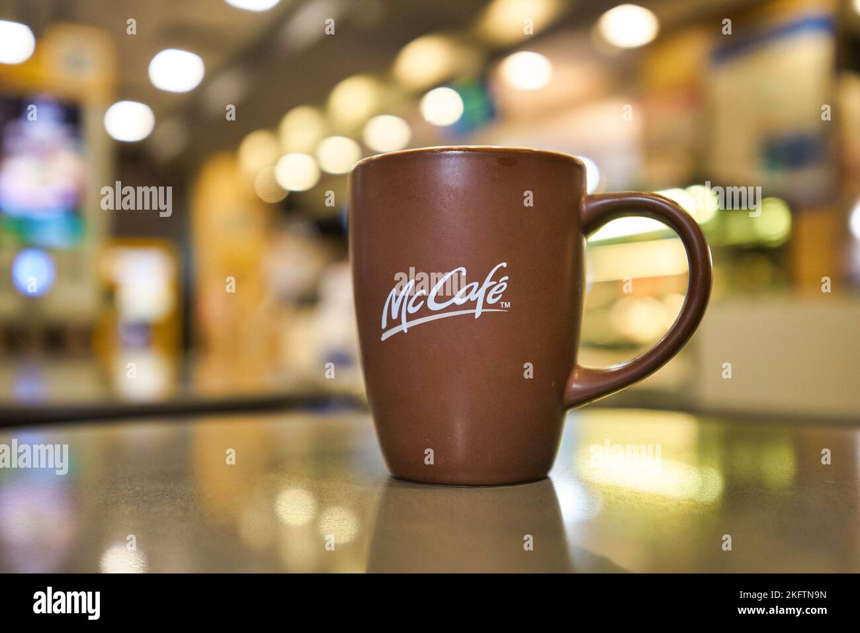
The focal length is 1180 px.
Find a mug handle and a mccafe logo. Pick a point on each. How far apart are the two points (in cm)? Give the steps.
Mug handle: at (688, 314), depth ~ 38.5 cm
Mccafe logo: at (439, 308), depth ~ 38.6 cm
Gap across the image ~ 8.1 cm
Depth gap = 38.6 - 38.5 = 0.1 cm
Total distance = sqrt(gap across the image**2 + depth gap**2) = sqrt(8.1**2 + 0.1**2) = 8.1 cm
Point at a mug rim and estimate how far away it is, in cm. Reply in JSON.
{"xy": [465, 151], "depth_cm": 38.4}
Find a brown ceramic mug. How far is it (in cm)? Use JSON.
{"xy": [487, 304], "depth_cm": 38.7}
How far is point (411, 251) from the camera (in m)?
0.39
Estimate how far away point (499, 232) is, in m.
0.39
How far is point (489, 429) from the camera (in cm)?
39.0
